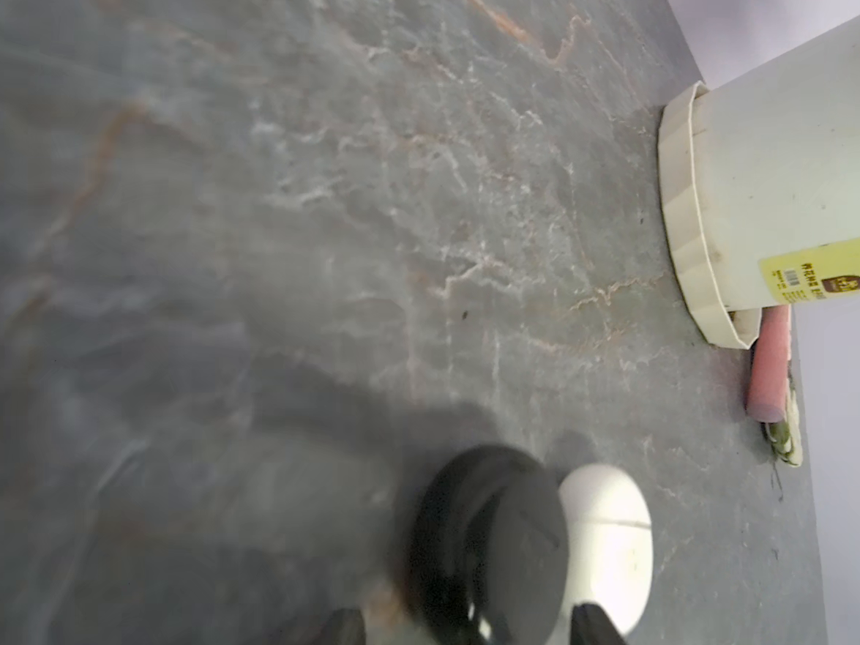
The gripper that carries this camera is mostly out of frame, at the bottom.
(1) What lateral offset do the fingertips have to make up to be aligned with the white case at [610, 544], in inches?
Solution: 1.8 inches to the right, roughly.
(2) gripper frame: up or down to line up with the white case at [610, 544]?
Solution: Shift down.
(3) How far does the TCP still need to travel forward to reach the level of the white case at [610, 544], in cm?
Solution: 4.7 centimeters ahead.
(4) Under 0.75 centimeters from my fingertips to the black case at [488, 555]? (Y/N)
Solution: N
